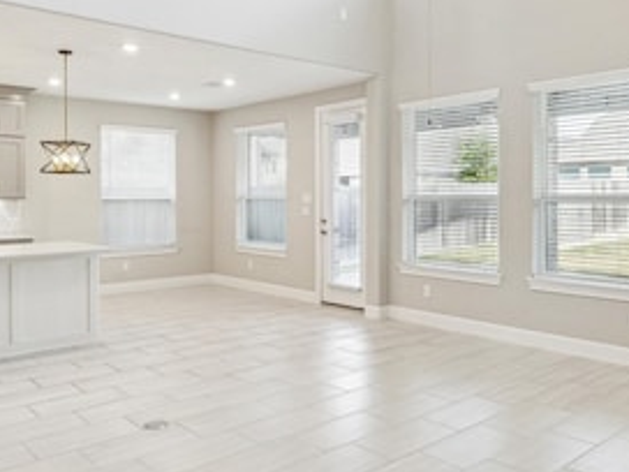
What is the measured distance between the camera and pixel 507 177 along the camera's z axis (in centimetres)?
583

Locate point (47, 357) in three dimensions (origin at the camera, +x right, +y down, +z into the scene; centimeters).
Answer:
(-223, 99, 515)

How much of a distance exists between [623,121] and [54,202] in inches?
256

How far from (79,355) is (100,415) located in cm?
155

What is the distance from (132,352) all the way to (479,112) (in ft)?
12.8

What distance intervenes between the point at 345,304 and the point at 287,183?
5.93ft

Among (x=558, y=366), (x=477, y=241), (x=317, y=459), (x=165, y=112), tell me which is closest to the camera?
(x=317, y=459)

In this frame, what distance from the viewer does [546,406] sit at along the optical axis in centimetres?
419

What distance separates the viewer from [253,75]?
22.0ft

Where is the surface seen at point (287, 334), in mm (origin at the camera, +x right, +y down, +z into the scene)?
(-276, 927, 6127)

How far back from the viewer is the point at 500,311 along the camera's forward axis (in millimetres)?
5955

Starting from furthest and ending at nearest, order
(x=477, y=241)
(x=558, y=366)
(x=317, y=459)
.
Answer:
(x=477, y=241) > (x=558, y=366) > (x=317, y=459)

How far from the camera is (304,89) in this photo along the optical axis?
24.7ft

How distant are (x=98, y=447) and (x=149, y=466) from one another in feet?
1.30

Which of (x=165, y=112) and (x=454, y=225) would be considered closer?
(x=454, y=225)

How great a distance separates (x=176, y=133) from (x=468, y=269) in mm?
4861

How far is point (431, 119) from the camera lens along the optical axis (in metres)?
6.55

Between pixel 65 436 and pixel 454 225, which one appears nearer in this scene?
pixel 65 436

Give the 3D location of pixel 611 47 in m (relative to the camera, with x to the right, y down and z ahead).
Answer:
(2.37, -1.53, 5.11)

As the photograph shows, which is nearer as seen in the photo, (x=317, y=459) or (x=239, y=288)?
(x=317, y=459)

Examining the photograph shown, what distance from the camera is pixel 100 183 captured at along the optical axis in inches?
328

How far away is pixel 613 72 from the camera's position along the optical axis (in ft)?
16.7

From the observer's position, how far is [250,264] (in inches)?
349
